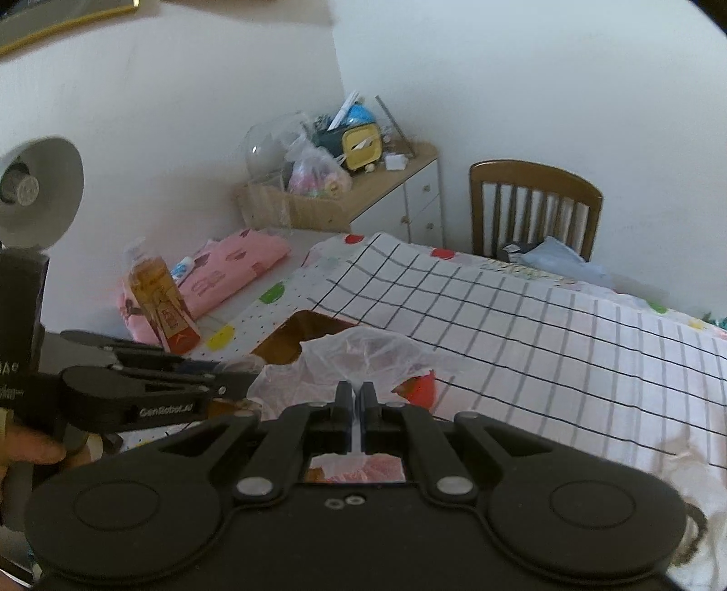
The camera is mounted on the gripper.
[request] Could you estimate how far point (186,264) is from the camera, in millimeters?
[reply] 679
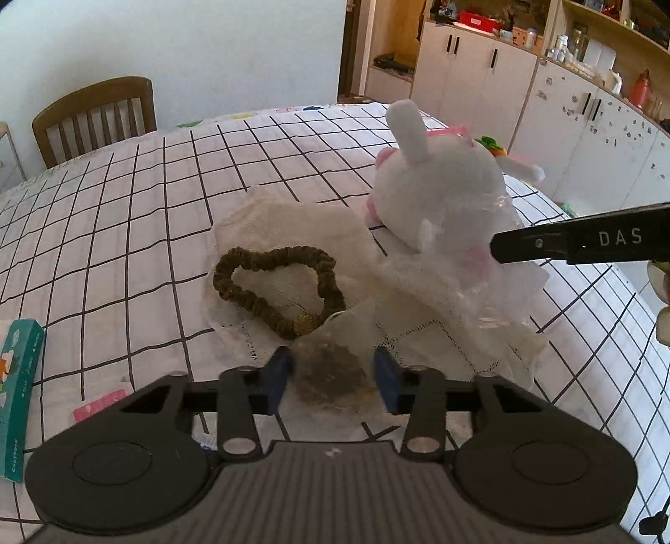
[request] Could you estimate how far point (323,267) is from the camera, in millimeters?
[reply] 175
